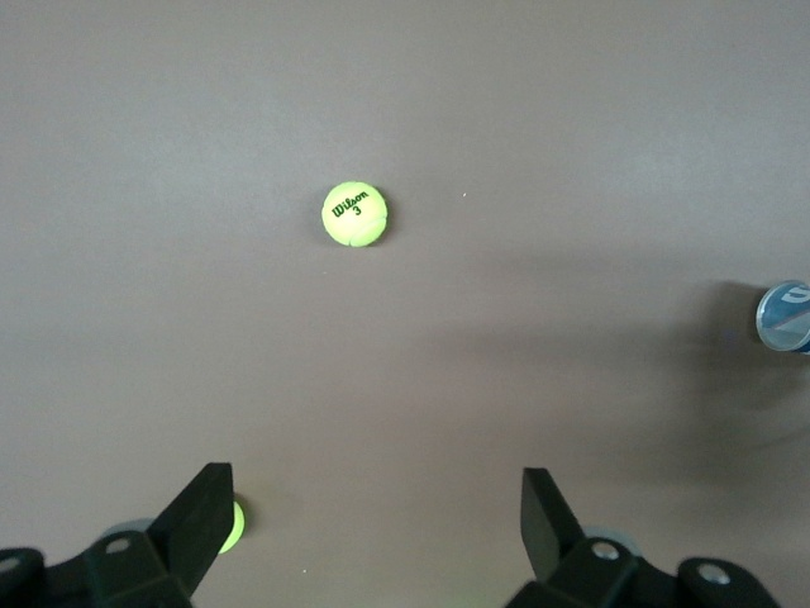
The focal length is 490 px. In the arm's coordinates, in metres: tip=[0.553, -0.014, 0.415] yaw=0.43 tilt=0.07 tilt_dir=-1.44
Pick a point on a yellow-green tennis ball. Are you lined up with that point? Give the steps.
Yellow-green tennis ball: pixel (356, 212)
Going straight down, the gripper lands at: (408, 305)
Gap right in the image ≈ -0.049 m
Gap up in the image ≈ 0.106 m
Image right, in the arm's axes = (cos(yaw), sin(yaw)) = (cos(0.43), sin(0.43)) = (0.909, 0.417)
Image up, in the arm's axes = (-sin(yaw), cos(yaw)) = (-0.417, 0.909)
Move = gap right * image right + gap up * image up = -0.049 * (0.909, 0.417) + 0.106 * (-0.417, 0.909) = (-0.089, 0.076) m
Target = tip + move = (0.553, -0.014) + (-0.089, 0.076) = (0.464, 0.062) m
Length of the move = sqrt((-0.089)^2 + 0.076^2) = 0.117 m
Lined up (within 0.02 m)? 0.117 >= 0.02, so no
